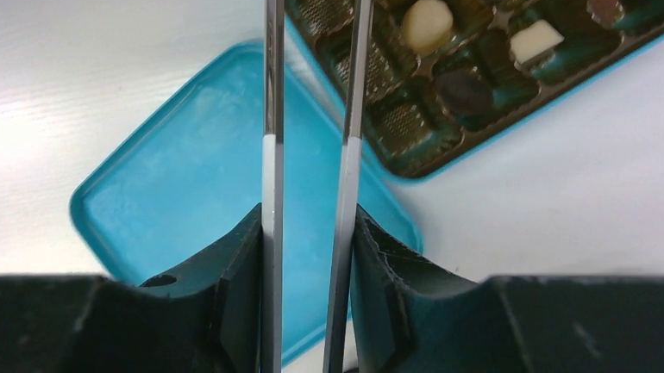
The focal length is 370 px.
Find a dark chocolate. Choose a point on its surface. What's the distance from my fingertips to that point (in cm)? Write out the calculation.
Where the fingertips would meet: at (308, 209), depth ≈ 15.0 cm
Dark chocolate: at (465, 92), depth ≈ 19.6 cm
Ahead = object depth − fingertip depth = 19.6 − 15.0 = 4.6 cm
Right of the fingertips ≈ 8.2 cm
Down from the fingertips ≈ -5.6 cm
Total distance = √(ahead² + right² + down²) = √(4.6² + 8.2² + (-5.6)²) = 10.9 cm
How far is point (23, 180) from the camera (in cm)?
26.6
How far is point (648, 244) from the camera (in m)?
0.233
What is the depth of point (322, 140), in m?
0.241
